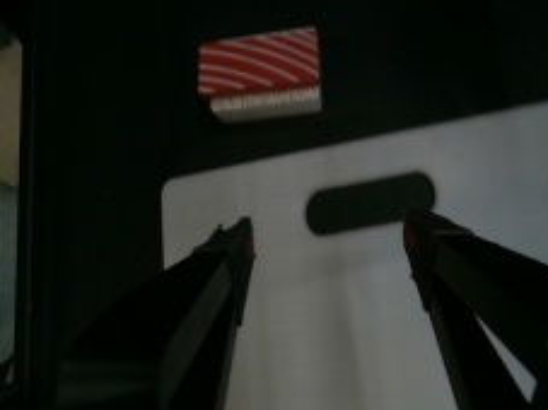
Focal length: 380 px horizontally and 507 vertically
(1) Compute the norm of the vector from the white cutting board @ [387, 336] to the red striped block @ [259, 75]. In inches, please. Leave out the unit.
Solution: 5.8
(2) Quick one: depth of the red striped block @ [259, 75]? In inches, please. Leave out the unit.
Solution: 9.7
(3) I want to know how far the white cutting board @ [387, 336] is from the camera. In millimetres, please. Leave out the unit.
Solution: 232
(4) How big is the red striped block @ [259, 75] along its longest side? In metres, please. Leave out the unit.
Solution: 0.081
